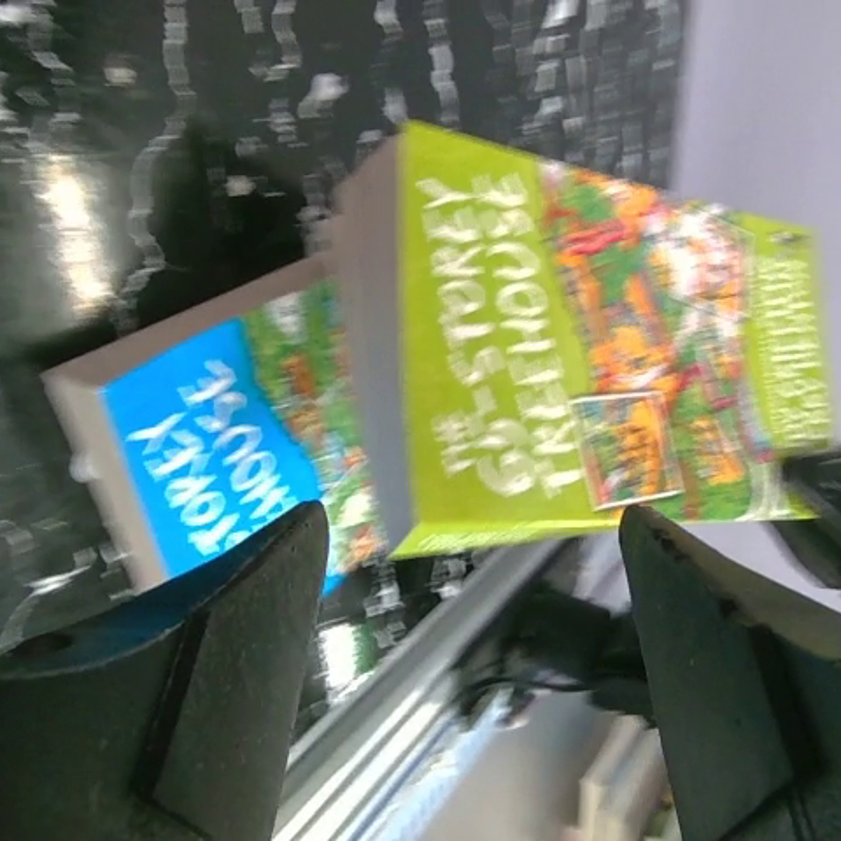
**If a robot mixed up left and right and fetched what it thought was the left one of the blue book at (211, 421) and the green book at (580, 346) in this image, which would it bring, the green book at (580, 346) or the blue book at (211, 421)?**
The green book

**Suppose a robot drags the blue book at (211, 421) a little to the right. Relative to the image, is that toward the centre or away from the centre?**
Toward the centre

**If the green book at (580, 346) were pushed a little toward the left edge of the frame, would it get farther from the centre?**
No

